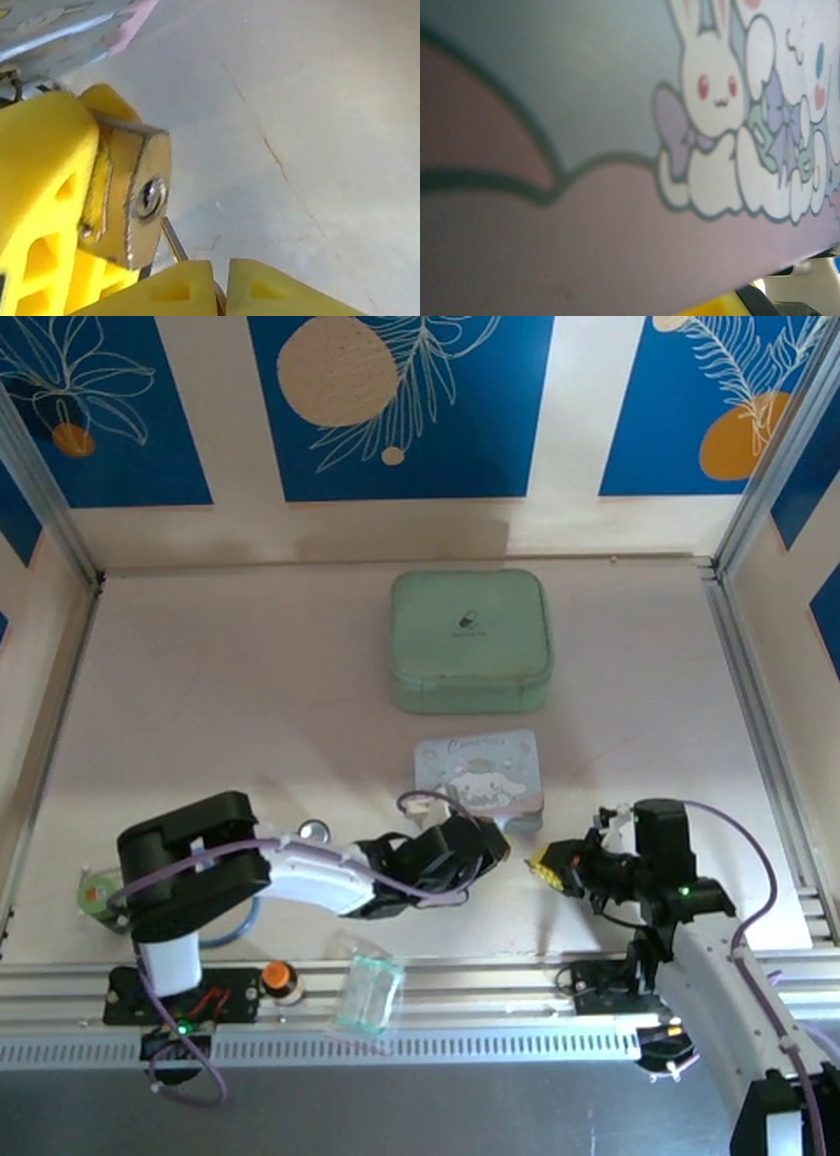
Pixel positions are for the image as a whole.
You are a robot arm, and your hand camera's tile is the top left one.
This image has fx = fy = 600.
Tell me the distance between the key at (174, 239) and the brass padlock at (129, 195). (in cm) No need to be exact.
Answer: 17
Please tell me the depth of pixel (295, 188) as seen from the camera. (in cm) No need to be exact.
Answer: 16
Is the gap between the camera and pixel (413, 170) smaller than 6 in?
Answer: Yes.
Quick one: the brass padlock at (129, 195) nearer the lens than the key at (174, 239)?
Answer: Yes.
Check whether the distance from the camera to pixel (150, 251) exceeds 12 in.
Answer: No.
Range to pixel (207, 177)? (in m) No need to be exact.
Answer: 0.22
